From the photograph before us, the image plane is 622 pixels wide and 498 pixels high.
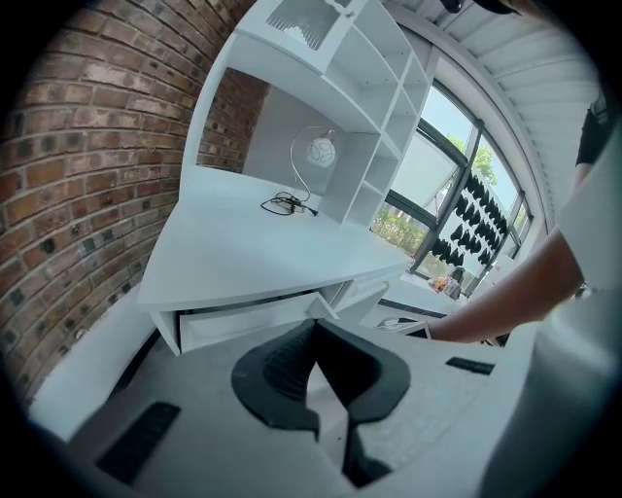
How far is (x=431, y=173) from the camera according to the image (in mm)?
1322

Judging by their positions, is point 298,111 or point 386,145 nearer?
point 386,145

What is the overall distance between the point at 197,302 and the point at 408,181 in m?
1.900

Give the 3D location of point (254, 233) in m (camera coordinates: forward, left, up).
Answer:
(0.336, 0.141, 0.032)

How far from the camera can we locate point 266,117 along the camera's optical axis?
2.860 ft

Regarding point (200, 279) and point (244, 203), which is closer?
point (200, 279)

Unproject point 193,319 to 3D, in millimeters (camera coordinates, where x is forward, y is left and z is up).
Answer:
(212, 220, -134)

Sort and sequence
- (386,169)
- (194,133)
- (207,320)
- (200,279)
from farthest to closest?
(386,169), (194,133), (207,320), (200,279)

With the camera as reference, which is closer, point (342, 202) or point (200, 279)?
point (200, 279)

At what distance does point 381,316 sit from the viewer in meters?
1.509

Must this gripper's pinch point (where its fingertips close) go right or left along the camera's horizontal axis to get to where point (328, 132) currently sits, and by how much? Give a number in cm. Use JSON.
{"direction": "right", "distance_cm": 6.5}

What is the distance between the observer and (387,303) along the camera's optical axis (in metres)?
1.667

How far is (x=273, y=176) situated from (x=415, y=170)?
1.495 meters

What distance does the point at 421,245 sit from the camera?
1.640 metres

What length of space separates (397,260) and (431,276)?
1902 mm

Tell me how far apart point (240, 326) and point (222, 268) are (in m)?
0.173

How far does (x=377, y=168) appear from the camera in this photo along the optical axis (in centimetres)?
87.2

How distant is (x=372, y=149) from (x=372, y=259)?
560 millimetres

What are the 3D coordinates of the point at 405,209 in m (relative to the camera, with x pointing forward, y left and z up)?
(1.409, -1.000, 0.407)

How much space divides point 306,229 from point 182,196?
421 mm

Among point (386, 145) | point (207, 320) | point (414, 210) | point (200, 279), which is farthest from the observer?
point (414, 210)

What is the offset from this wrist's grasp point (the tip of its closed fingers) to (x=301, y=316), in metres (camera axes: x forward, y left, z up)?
(0.305, 0.042, -0.154)

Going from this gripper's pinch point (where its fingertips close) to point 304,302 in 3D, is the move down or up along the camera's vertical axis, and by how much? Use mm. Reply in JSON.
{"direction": "down", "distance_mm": 104}

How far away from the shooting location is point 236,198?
520 millimetres

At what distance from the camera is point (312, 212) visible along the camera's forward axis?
708 millimetres

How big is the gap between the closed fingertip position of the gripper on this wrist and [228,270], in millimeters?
167

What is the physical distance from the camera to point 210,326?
9.36 inches
